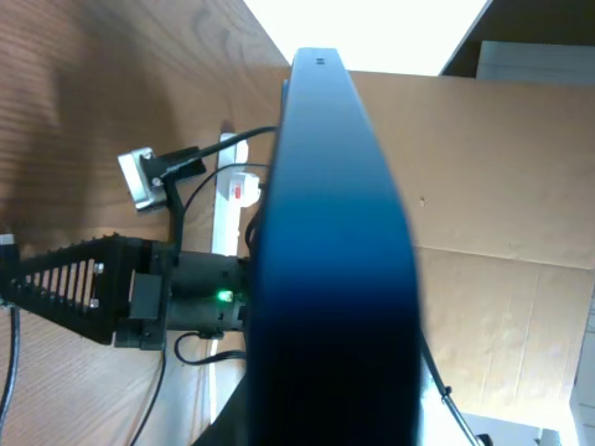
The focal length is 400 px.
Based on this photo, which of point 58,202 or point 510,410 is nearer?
point 58,202

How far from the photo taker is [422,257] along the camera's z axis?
38.80 inches

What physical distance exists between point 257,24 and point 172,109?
34.5 centimetres

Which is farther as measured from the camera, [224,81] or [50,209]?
[224,81]

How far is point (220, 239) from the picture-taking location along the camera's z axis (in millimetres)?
626

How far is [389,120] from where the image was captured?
970 mm

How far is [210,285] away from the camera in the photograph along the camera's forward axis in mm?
271

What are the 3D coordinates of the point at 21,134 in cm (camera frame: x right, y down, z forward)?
(-18.1, -5.8, 26.6)

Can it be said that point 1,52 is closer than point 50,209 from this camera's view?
Yes

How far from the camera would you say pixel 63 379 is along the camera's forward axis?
1.106 ft

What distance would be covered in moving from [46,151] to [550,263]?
1.003 meters

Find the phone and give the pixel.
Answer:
(330, 248)

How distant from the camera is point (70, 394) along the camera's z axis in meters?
0.347

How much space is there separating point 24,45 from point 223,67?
1.162 ft

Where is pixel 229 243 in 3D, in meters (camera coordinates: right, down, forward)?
(-0.106, 0.032, 0.640)

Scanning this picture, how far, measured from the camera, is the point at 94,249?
248 millimetres

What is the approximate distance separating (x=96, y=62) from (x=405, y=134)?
2.523ft

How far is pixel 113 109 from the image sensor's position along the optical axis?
35.5 centimetres
